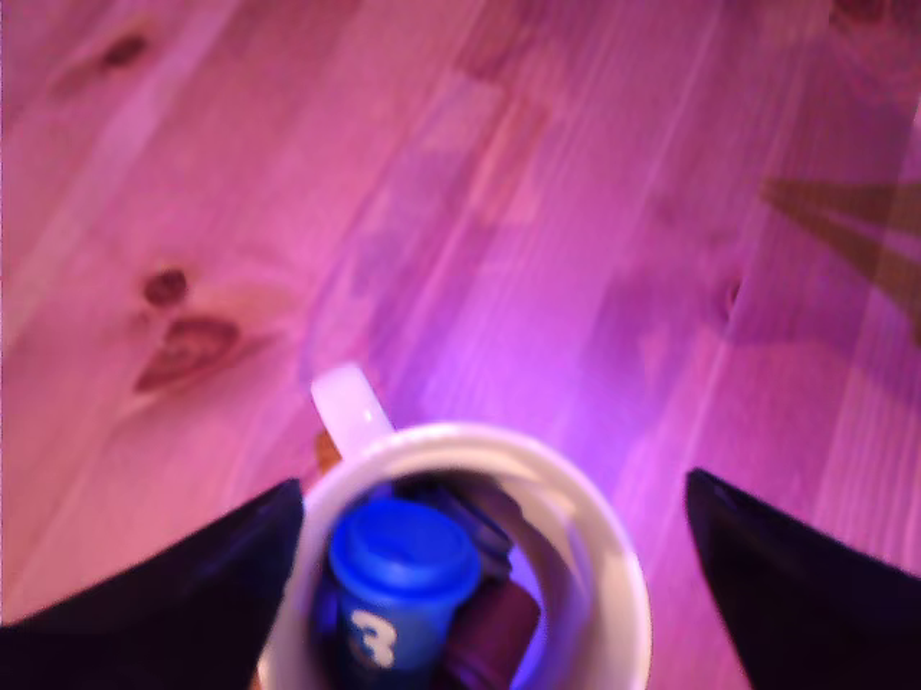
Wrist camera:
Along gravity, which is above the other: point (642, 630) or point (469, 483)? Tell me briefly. Point (642, 630) is higher.
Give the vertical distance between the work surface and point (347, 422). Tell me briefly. Its height is 69 millimeters.
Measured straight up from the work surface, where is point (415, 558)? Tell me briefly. Its height is 69 millimeters.
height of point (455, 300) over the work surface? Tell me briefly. Its height is 0 millimeters.
